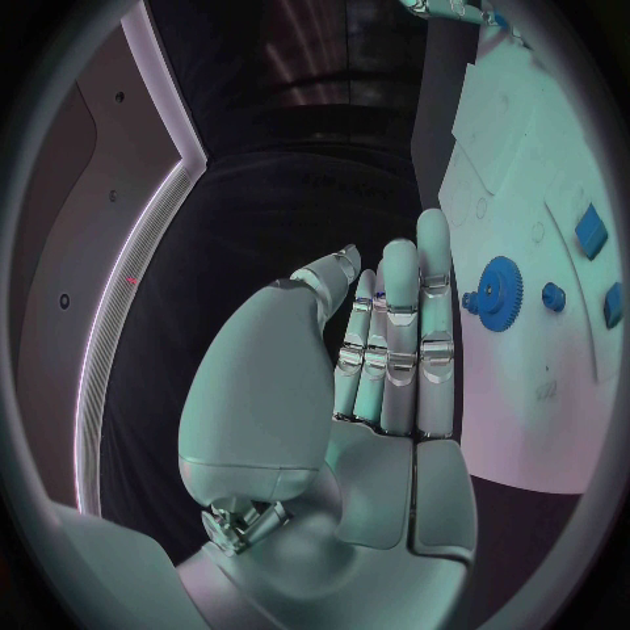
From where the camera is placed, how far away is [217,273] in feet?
2.483

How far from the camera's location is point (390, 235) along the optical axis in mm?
725

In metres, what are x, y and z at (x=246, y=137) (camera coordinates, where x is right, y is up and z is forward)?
(-0.575, 1.139, 1.088)

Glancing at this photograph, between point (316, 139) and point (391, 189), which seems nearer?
point (391, 189)

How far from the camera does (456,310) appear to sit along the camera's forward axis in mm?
228

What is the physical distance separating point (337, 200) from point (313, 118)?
629 millimetres

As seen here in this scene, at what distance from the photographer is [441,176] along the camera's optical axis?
9.96 inches

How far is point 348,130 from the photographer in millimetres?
979

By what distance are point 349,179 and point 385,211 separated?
27.0 centimetres

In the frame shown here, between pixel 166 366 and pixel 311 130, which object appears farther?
pixel 311 130

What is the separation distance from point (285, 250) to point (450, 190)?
642 millimetres

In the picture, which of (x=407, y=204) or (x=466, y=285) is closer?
(x=466, y=285)

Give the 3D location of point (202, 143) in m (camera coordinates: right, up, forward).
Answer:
(-0.976, 1.167, 1.058)

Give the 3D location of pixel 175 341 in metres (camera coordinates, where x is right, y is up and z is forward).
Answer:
(-0.662, -0.093, 0.673)

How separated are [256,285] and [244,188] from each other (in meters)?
0.615

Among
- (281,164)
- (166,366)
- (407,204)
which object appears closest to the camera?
(166,366)

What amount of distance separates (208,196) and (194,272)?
53.8 cm

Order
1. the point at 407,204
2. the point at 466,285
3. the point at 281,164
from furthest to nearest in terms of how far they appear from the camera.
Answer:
the point at 281,164 > the point at 407,204 > the point at 466,285

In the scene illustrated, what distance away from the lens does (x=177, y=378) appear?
625mm

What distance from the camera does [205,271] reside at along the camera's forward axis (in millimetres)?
772

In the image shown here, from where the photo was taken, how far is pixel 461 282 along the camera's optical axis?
21.4 cm

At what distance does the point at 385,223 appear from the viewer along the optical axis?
754 mm

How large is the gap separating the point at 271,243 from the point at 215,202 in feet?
1.841
